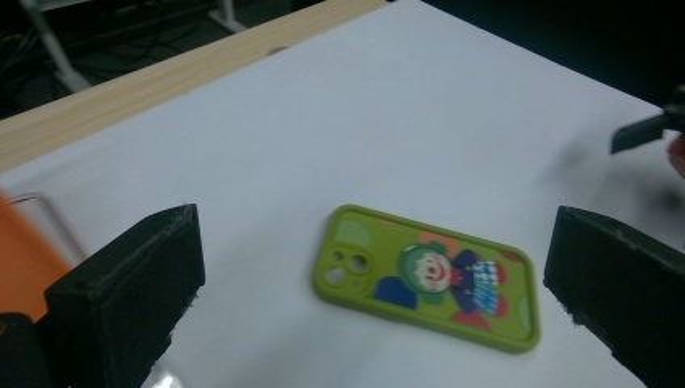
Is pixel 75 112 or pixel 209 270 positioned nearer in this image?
pixel 209 270

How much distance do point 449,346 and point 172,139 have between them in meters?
0.279

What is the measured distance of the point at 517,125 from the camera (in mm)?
378

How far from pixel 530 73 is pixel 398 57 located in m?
0.172

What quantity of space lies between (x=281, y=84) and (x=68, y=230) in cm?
23.4

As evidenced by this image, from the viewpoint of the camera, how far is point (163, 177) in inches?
11.23

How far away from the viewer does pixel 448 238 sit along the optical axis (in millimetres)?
263

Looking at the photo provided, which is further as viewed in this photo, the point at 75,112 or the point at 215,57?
the point at 215,57

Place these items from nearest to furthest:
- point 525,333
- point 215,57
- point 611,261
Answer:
point 611,261 → point 525,333 → point 215,57

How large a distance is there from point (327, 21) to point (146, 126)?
12.33 inches

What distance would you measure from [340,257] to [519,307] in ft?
0.411

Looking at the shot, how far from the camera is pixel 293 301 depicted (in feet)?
0.761

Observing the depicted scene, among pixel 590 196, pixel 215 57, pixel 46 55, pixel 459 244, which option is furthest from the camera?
pixel 46 55

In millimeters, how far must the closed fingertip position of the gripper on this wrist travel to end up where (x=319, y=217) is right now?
166

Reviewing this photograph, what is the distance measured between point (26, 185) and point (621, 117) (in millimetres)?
593

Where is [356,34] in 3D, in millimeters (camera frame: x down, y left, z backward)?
(-210, -18, -460)

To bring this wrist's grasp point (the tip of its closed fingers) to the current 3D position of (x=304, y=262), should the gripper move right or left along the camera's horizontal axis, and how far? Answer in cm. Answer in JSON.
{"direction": "left", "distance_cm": 3.7}

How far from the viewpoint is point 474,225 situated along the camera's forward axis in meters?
0.288

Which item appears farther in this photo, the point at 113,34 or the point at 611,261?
the point at 113,34

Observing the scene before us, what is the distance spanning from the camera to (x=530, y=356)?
22.7 cm

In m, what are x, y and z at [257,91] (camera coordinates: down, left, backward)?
(-0.108, 0.089, -0.366)

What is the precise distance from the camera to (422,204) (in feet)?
0.969

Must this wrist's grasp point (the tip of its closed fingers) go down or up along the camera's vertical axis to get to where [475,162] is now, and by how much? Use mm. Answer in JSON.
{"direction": "up", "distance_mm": 38}

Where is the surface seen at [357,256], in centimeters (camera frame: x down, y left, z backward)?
(4.3, -1.1, -24.4)

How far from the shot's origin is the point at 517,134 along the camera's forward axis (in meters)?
0.368

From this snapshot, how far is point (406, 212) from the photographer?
0.289 meters

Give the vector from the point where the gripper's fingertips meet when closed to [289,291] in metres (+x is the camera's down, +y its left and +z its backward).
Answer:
(0.058, 0.045, -0.122)
